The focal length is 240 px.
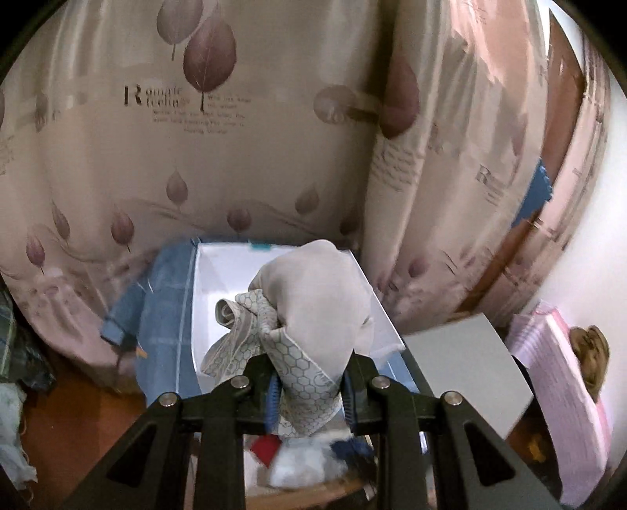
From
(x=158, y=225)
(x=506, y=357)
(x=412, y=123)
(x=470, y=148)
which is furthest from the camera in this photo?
(x=506, y=357)

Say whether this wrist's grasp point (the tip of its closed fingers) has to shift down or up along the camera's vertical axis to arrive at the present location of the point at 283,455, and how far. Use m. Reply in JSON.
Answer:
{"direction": "down", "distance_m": 0.322}

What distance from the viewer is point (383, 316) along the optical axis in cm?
37.1

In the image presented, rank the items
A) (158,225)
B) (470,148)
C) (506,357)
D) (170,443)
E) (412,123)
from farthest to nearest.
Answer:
(506,357)
(158,225)
(470,148)
(412,123)
(170,443)

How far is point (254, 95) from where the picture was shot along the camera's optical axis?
322 millimetres

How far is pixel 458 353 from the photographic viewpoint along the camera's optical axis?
0.549m

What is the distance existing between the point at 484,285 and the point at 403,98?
5.138 feet

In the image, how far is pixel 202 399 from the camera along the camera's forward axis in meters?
0.070

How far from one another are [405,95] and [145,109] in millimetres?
434

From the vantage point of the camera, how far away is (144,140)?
31.8 centimetres

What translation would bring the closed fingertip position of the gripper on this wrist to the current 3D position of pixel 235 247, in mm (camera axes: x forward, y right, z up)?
(264, -125, 73)

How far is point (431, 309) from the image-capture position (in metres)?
0.778

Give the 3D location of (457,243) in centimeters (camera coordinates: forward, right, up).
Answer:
(56.5, 40.5, 7.2)

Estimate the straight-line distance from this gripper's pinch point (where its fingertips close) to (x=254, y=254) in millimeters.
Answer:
305

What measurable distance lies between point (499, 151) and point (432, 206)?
0.244 m

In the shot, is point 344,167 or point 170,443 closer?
point 170,443

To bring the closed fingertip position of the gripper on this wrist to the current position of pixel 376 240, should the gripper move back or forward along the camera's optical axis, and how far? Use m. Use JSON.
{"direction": "forward", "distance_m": 0.333}

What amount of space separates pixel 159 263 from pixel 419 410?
1.739ft

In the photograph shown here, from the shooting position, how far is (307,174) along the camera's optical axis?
0.470 metres

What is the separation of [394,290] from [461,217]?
28.3 cm

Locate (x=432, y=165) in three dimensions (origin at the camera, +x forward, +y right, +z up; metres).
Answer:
(0.426, 0.259, 0.219)

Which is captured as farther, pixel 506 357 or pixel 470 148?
pixel 506 357

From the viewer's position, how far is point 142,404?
0.566 metres

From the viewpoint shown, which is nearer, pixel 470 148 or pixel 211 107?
pixel 211 107

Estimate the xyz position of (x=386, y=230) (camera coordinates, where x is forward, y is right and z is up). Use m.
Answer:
(0.435, 0.146, 0.074)

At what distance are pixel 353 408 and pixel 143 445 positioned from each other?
6.9 centimetres

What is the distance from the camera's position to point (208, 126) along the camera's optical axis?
1.140 ft
